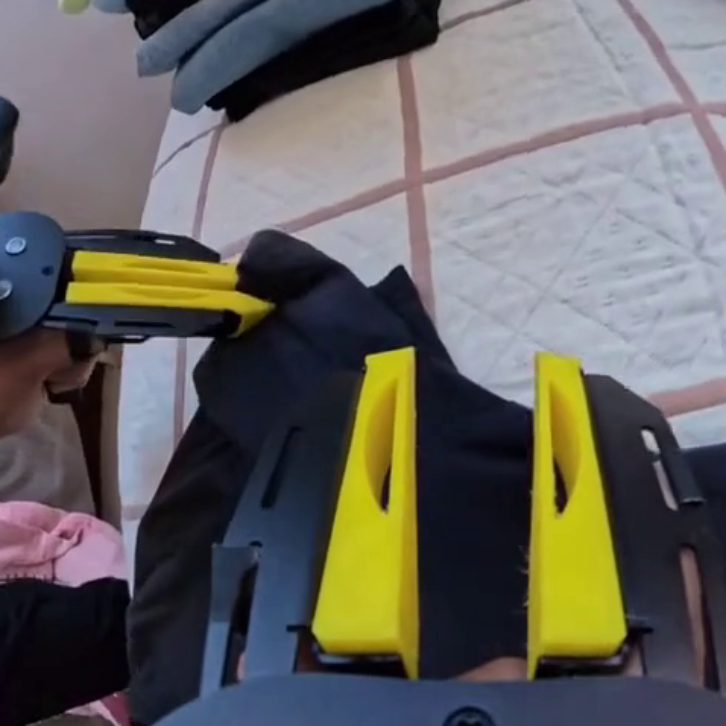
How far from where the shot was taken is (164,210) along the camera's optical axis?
0.384 m

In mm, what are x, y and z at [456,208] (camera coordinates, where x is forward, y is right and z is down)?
(235, 50, -90)

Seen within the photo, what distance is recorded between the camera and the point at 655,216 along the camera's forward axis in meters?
0.177

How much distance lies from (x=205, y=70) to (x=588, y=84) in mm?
299

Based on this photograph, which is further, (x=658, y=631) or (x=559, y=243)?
(x=559, y=243)

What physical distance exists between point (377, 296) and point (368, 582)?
182mm

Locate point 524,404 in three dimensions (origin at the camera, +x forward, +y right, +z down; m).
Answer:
(0.186, 0.074, 0.019)

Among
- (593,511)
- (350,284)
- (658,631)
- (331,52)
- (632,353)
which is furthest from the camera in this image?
(331,52)

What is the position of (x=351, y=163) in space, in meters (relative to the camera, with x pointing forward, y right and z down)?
(0.285, -0.013, -0.138)

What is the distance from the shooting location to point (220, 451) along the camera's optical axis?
0.836ft

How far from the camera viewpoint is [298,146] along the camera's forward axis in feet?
1.043

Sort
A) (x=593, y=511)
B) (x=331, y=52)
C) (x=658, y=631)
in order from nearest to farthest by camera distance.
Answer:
(x=658, y=631), (x=593, y=511), (x=331, y=52)

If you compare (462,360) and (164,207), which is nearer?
(462,360)

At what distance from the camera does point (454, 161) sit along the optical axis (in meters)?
0.245

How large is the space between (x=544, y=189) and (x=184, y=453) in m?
0.272

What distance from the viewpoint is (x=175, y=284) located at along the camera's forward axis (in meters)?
0.223

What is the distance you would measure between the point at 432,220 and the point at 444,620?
21.3 centimetres

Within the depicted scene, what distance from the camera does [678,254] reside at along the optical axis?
0.546 feet

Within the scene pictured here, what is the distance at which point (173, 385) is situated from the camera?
1.010ft

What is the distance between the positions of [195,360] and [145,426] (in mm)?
72

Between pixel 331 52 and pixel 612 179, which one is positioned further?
pixel 331 52

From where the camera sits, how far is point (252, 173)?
332mm

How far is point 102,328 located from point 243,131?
0.832 feet
